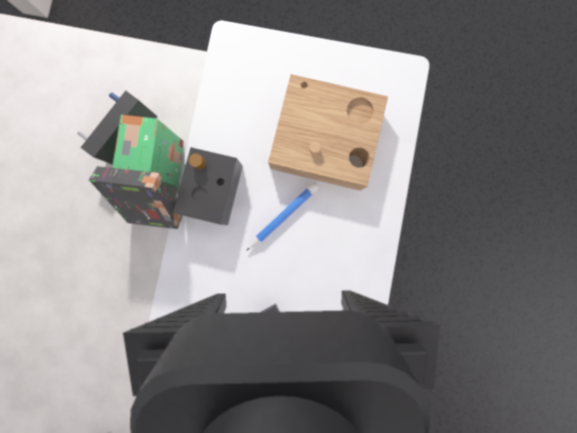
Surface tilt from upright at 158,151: 1 degree
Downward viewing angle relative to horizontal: 87 degrees
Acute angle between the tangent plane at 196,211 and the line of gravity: 90 degrees
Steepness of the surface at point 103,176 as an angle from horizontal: 28 degrees
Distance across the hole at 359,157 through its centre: 0.030 meters
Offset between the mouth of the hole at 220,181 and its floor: 0.012 meters
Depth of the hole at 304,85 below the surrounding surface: 0.006 meters
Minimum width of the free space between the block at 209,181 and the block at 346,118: 0.043 meters
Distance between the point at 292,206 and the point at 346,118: 0.148 meters
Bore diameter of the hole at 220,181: 0.011 meters
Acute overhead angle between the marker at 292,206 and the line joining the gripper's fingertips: 42 degrees
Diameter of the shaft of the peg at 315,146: 0.015 meters
